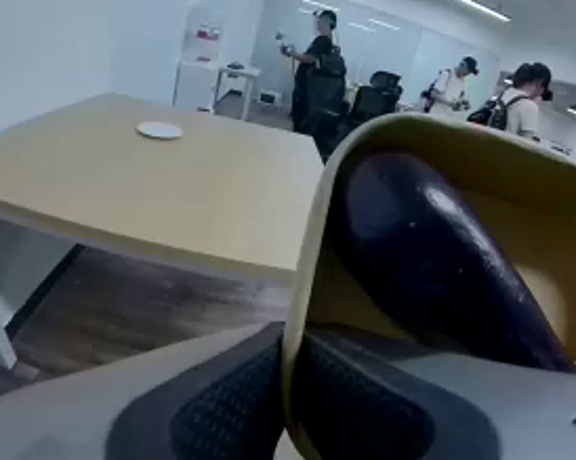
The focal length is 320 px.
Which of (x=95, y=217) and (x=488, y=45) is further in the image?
(x=488, y=45)

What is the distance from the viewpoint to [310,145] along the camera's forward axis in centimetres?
128.1

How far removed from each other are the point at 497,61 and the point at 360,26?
2.796 m

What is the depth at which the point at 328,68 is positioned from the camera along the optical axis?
2.588 meters

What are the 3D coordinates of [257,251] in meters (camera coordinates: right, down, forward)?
(-0.057, 0.041, 0.604)

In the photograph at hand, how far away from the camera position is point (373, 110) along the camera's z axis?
2804mm

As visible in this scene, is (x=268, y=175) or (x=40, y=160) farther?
(x=268, y=175)

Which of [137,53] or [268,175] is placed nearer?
[268,175]

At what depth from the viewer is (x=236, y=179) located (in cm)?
83.6

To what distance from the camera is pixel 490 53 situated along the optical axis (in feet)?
15.730

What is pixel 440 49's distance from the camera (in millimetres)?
4781

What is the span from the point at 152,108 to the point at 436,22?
5608 mm

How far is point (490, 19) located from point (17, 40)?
6.723 m

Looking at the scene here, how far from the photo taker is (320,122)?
2.619 metres

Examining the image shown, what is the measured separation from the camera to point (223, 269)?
22.57 inches

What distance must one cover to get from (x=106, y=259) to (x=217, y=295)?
0.568 m

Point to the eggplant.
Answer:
(436, 251)

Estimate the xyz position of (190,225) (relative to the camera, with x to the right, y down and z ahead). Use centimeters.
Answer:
(-19.1, -0.5, 61.1)
